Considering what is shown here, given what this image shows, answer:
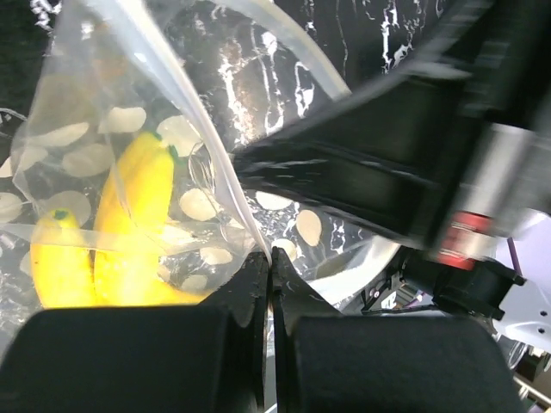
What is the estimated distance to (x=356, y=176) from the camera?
0.434ft

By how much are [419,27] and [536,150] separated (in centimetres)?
33.7

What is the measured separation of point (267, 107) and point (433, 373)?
0.286 m

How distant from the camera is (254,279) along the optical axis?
0.359ft

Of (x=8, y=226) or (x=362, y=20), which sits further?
(x=362, y=20)

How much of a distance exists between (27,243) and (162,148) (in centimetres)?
11.0

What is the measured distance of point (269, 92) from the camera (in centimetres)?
29.3

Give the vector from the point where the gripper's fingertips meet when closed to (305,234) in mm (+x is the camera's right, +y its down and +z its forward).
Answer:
(34, 8, 227)

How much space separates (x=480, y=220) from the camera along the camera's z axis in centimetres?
11.5

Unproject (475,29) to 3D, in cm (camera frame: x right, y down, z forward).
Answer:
(6.6, -6.0, 11.0)

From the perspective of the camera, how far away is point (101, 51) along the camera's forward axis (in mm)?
213

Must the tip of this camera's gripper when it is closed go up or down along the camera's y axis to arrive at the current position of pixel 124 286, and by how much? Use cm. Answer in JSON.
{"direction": "down", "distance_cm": 3.2}

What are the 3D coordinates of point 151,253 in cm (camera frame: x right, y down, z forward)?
(-8.8, 3.1, 23.6)

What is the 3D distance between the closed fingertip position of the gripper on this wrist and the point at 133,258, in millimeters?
123

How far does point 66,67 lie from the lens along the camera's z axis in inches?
8.12

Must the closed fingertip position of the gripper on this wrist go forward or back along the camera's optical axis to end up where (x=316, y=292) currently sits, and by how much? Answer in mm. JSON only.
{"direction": "back", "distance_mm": 52}

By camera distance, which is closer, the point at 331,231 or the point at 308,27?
the point at 308,27

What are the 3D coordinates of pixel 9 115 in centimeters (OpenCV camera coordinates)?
(-16.0, -5.6, 19.8)

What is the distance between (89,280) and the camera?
0.723 feet

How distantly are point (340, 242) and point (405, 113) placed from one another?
303mm

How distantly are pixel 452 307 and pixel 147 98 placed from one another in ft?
1.375

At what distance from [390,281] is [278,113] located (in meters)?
0.319

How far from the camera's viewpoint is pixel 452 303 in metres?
0.421

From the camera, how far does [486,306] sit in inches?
15.34

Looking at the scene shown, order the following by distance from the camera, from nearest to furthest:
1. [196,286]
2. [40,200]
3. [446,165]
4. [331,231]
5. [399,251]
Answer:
[446,165], [40,200], [196,286], [331,231], [399,251]

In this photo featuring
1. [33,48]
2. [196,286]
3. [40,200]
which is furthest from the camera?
[196,286]

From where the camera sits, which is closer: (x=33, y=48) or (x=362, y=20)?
(x=33, y=48)
